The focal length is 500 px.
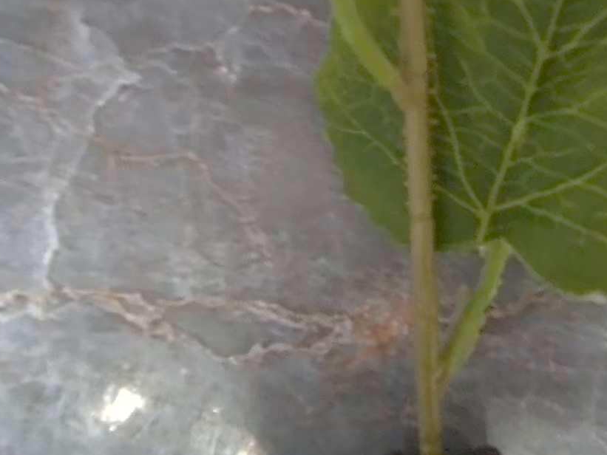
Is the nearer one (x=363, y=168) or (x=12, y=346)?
(x=363, y=168)

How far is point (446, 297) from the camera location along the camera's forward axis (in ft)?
0.302

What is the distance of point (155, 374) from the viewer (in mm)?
105

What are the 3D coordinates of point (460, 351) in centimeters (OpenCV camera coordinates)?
(3.0, 2.2, 9.3)

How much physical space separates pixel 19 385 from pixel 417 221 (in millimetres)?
79

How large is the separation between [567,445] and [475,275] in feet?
0.124

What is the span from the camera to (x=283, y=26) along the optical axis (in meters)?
0.090

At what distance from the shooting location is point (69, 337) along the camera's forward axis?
0.106 meters

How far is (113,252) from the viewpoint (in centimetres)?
10.2

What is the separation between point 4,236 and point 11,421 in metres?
0.032

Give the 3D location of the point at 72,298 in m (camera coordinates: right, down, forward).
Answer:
(-0.039, 0.011, 0.105)

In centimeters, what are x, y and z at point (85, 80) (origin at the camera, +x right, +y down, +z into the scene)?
(-3.6, -2.4, 9.8)

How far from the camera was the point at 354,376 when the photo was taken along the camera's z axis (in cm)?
9.8

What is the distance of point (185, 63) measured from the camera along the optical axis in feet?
0.309

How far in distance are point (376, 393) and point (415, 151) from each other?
0.151 feet

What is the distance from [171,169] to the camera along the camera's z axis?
98 mm

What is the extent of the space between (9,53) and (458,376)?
9.6cm

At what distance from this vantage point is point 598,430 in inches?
3.57

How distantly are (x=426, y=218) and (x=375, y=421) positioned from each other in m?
0.042
